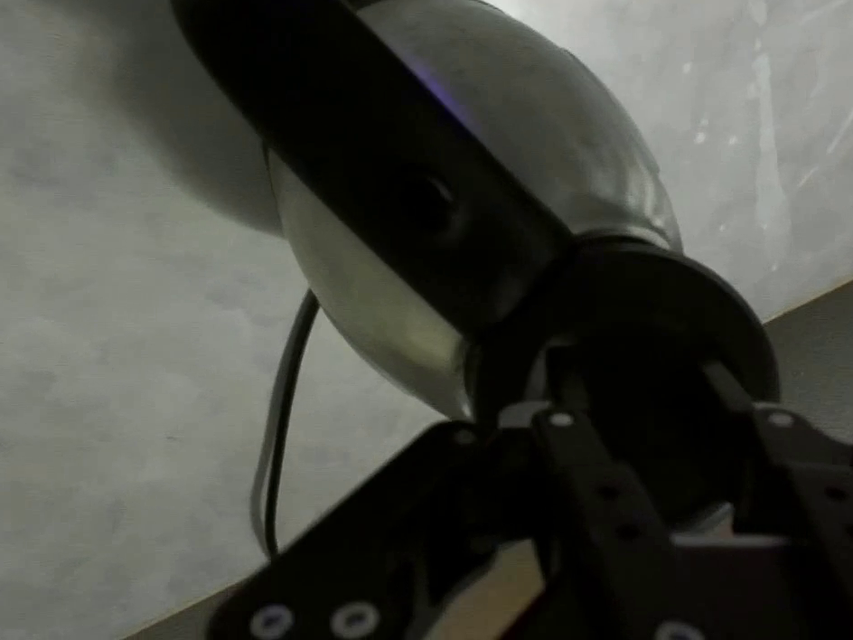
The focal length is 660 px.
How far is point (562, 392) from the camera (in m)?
0.143
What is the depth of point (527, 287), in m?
0.173
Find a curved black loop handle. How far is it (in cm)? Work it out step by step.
Location: (374, 144)
Opposite edges: (306, 185), (416, 76)
Size in pixels = sqrt((416 - 306)^2 + (185 - 76)^2) = 155 px
Physical size ≈ 3.7 cm
Distance = focal length * physical size / size in pixels = 660 * 3.7 / 155 = 15.8 cm
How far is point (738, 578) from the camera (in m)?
0.089
